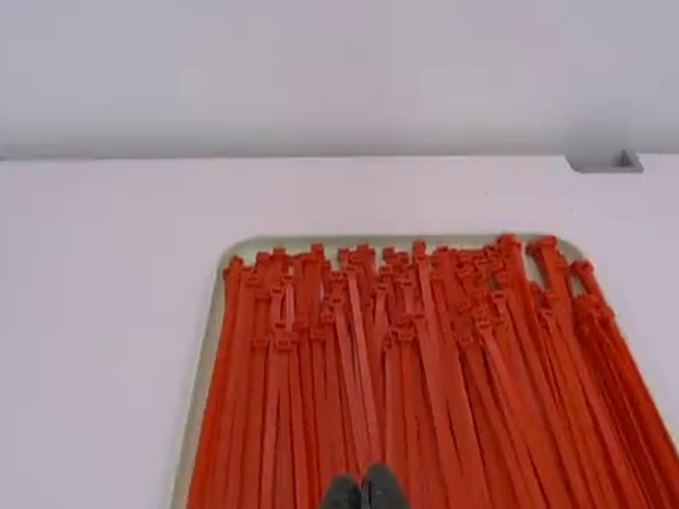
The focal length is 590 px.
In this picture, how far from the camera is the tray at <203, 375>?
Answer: That's 35.1 cm.
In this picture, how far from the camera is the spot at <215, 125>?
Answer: That's 55.0 cm.
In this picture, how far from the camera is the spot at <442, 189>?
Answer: That's 50.4 cm.
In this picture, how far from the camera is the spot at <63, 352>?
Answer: That's 36.8 cm.
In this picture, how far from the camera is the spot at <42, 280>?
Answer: That's 41.9 cm.
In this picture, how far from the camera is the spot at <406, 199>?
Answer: That's 49.4 cm.
